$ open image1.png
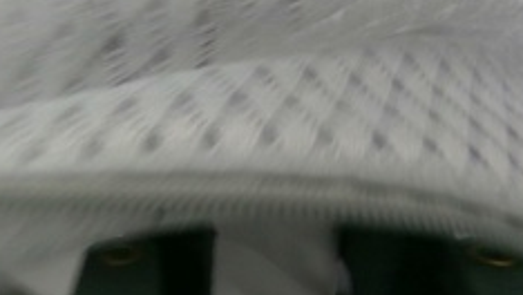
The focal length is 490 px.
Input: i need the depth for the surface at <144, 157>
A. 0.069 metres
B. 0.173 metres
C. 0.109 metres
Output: A
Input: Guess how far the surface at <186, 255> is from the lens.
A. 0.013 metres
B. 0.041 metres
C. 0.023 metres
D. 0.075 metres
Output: D
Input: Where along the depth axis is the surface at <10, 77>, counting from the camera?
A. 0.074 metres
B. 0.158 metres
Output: A
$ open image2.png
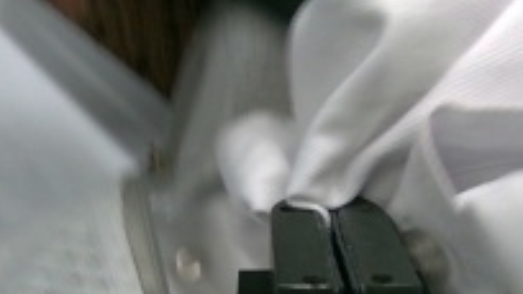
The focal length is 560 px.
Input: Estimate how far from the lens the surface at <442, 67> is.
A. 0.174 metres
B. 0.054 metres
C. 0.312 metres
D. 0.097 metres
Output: D
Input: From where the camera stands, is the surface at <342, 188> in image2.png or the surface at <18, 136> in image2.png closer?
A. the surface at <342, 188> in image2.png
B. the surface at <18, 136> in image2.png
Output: A
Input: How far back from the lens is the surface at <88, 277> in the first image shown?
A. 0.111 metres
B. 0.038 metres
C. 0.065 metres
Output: C
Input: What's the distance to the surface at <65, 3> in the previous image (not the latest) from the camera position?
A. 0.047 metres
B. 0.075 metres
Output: B
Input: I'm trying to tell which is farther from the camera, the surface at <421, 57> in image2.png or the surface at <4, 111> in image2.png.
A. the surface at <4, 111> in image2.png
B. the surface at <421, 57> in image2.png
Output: A
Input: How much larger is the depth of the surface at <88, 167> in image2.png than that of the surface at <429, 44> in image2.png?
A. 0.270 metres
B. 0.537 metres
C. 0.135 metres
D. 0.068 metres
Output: C
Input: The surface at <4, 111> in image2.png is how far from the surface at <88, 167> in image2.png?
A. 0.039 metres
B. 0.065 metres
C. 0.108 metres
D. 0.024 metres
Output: B
